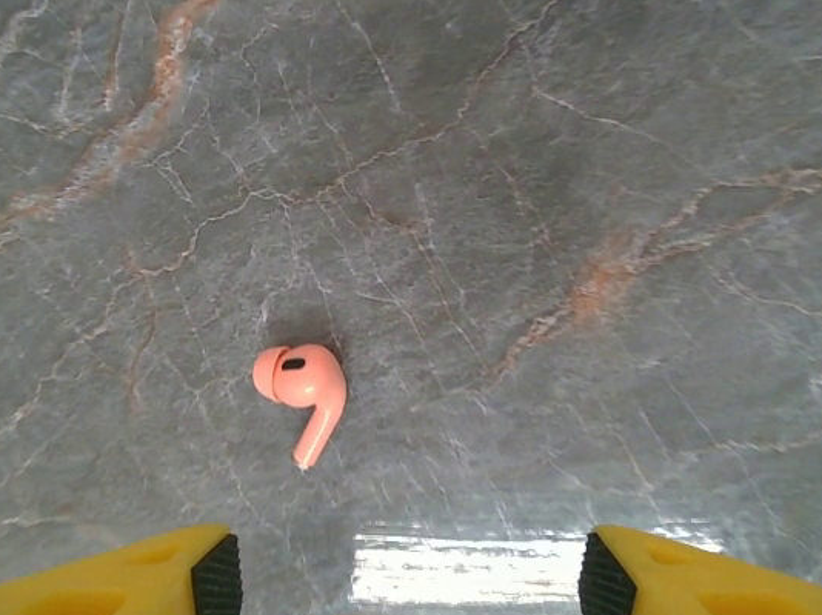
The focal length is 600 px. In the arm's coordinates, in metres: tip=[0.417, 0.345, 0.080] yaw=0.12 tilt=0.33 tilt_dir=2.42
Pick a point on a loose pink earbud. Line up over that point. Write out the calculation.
Loose pink earbud: at (302, 394)
Going straight down, the gripper lands at: (461, 421)
Gap right in the image: about -0.035 m
Gap up in the image: about 0.008 m
Image right, in the arm's axes = (cos(yaw), sin(yaw)) = (cos(0.12), sin(0.12)) = (0.993, 0.120)
Image up, in the arm's axes = (-sin(yaw), cos(yaw)) = (-0.120, 0.993)
Move = gap right * image right + gap up * image up = -0.035 * (0.993, 0.120) + 0.008 * (-0.120, 0.993) = (-0.036, 0.004) m
Goal = tip + move = (0.417, 0.345) + (-0.036, 0.004) = (0.381, 0.349) m
Length of the move = sqrt((-0.036)^2 + 0.004^2) = 0.036 m
Lined up already (within 0.02 m)? 0.036 >= 0.02, so no
